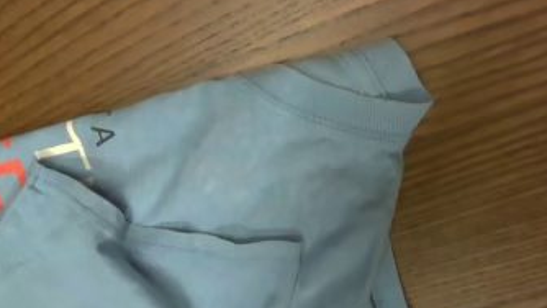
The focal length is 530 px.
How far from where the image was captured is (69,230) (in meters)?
0.28

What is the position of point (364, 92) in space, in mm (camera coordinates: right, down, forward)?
(41, -28, 262)

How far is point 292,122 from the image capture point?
262mm

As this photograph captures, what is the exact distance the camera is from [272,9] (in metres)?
0.27

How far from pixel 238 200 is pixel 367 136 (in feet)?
0.23

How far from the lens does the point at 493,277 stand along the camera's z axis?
28.1cm

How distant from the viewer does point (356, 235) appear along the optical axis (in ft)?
0.87

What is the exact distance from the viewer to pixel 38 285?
0.959 ft

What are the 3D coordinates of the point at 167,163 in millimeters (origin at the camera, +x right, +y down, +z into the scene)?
(-56, 5, 277)

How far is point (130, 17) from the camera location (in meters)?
0.28

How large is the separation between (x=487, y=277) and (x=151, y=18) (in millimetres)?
214

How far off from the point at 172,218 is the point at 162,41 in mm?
94

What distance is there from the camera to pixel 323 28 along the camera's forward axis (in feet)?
0.88

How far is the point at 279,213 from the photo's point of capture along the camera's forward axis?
0.894 ft

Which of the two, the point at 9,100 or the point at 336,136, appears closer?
the point at 336,136

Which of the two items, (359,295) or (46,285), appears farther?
(46,285)

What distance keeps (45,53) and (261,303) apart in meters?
0.18

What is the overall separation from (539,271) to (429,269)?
0.160 feet

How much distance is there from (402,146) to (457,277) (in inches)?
3.00

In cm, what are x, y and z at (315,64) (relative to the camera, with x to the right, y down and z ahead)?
(1.9, -4.2, 26.8)

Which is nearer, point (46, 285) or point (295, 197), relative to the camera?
point (295, 197)
